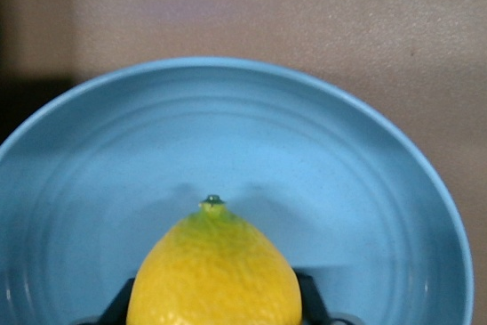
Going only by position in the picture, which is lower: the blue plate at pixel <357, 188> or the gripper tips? The gripper tips
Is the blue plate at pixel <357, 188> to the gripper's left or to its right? Right
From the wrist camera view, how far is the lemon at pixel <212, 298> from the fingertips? 6.9 centimeters
